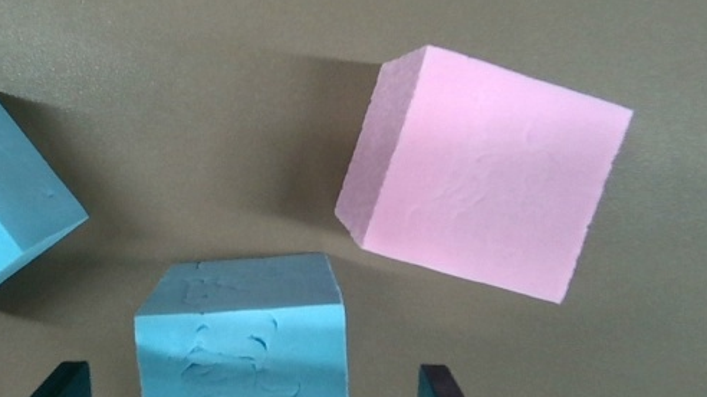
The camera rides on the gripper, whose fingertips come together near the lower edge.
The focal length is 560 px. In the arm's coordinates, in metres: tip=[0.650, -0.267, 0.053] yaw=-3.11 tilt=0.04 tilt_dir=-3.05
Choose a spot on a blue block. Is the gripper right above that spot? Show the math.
Blue block: at (245, 373)
Where the gripper would land: (254, 395)
Error right in the image ≈ -0.003 m
Error up in the image ≈ 0.008 m
Image right, in the arm's axes = (cos(yaw), sin(yaw)) = (cos(-3.11), sin(-3.11)) = (-1.000, -0.032)
Image up, in the arm's axes = (-sin(yaw), cos(yaw)) = (0.032, -1.000)
Move = error right * image right + error up * image up = -0.003 * (-1.000, -0.032) + 0.008 * (0.032, -1.000) = (0.003, -0.008) m
Goal = tip + move = (0.650, -0.267) + (0.003, -0.008) = (0.653, -0.275) m
Length of the move = sqrt(0.003^2 + (-0.008)^2) = 0.009 m
Lined up (within 0.02 m)? 0.009 < 0.02, so yes
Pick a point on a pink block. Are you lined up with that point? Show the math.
Pink block: at (486, 171)
Where the gripper would land: (254, 395)
Error right in the image ≈ 0.067 m
Error up in the image ≈ 0.065 m
Image right, in the arm's axes = (cos(yaw), sin(yaw)) = (cos(-3.11), sin(-3.11)) = (-1.000, -0.032)
Image up, in the arm's axes = (-sin(yaw), cos(yaw)) = (0.032, -1.000)
Move = error right * image right + error up * image up = 0.067 * (-1.000, -0.032) + 0.065 * (0.032, -1.000) = (-0.065, -0.067) m
Goal = tip + move = (0.650, -0.267) + (-0.065, -0.067) = (0.585, -0.334) m
Length of the move = sqrt((-0.065)^2 + (-0.067)^2) = 0.093 m
Lined up (within 0.02 m)? 0.093 >= 0.02, so no
